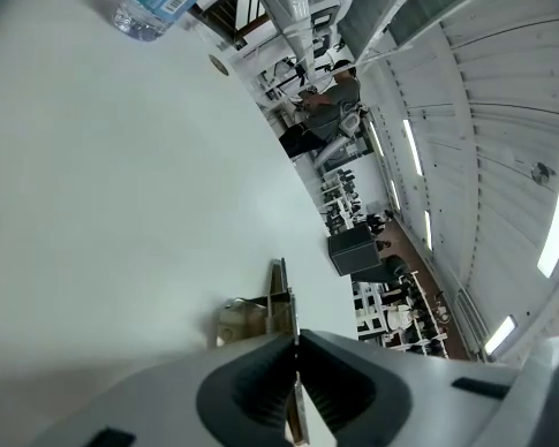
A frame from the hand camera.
Camera-to-surface at (350, 175) range in metres? A rough figure will do. Return JSON.
Answer:
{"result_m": 4.5}
Is the distance from the camera to the surface at (430, 181) smaller than the distance from the camera to the surface at (153, 187)? Return JSON.
Answer:
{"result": false}
what's the real distance the surface at (304, 270) to the surface at (220, 167)
Report lengths in metres. A rough figure will do. Return JSON.
Answer:
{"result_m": 0.2}
Using depth, how far is the surface at (153, 187) from the surface at (430, 181) in metres? A rough figure will do. Return JSON.
Answer:
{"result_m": 4.8}
Tell me how far into the scene the surface at (220, 167) sits, measured from the camera. Report lengths in metres. A rough figure will do. Return JSON.
Answer:
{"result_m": 0.2}
Give the depth of the surface at (293, 136) relative to the camera. Report lengths in metres. A rough figure will do. Return JSON.
Answer:
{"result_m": 1.6}
